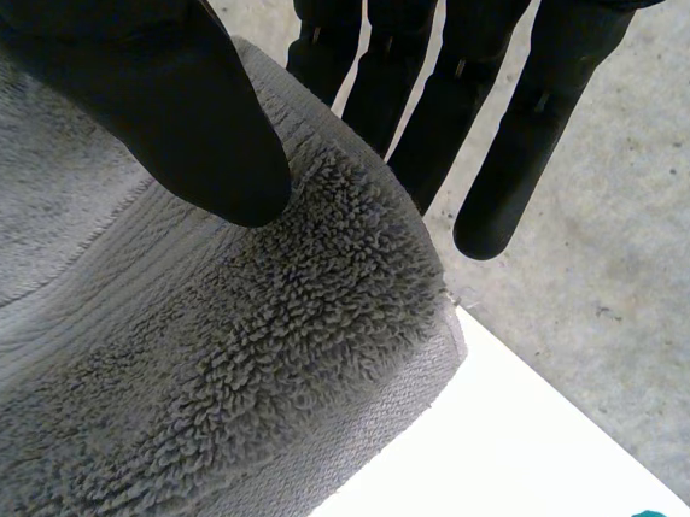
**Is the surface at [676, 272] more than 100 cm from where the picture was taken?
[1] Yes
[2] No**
[2]

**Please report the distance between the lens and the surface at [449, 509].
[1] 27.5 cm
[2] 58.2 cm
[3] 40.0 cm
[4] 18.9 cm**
[1]

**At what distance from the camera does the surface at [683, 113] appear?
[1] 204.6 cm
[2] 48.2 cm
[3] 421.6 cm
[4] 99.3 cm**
[2]

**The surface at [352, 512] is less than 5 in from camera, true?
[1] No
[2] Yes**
[1]

